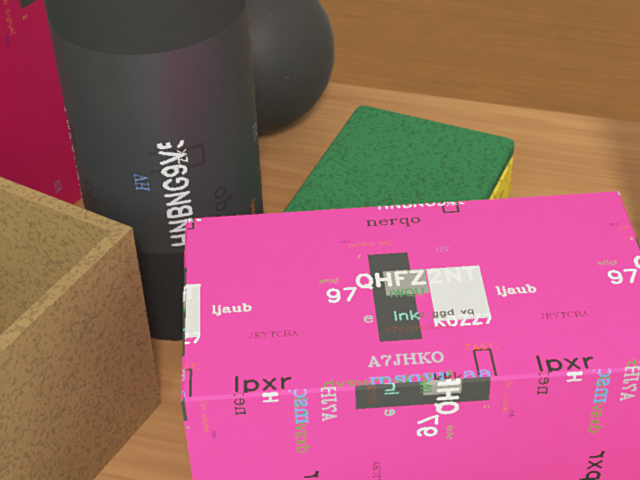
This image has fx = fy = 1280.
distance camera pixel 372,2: 2039 millimeters.
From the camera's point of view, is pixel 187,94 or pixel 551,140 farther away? Pixel 551,140.
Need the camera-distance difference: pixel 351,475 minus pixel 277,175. -161 millimeters.
